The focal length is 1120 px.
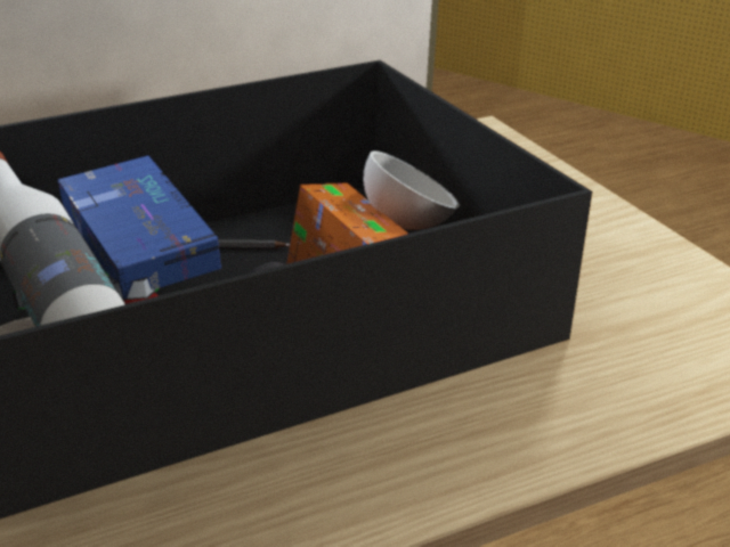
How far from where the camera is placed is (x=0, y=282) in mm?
1213

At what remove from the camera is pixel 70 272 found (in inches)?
37.94

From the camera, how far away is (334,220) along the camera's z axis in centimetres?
114.7

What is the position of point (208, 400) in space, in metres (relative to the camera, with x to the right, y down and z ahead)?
(-0.134, 0.109, 0.956)

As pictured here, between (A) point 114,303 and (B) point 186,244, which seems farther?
(B) point 186,244

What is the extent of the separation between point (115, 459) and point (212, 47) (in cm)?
84.4

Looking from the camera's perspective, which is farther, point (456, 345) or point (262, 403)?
point (456, 345)

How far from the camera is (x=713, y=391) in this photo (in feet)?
3.59

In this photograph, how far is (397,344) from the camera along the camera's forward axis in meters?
1.04

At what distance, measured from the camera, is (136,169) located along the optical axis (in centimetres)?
114.4

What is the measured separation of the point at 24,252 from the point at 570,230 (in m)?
0.51

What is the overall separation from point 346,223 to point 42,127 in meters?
0.35

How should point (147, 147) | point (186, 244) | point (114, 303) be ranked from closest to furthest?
point (114, 303), point (186, 244), point (147, 147)

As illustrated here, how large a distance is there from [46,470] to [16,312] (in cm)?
30.3

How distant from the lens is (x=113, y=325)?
872mm

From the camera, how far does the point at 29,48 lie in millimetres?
1495

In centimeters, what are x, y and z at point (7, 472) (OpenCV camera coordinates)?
(-28.5, 15.9, 88.6)
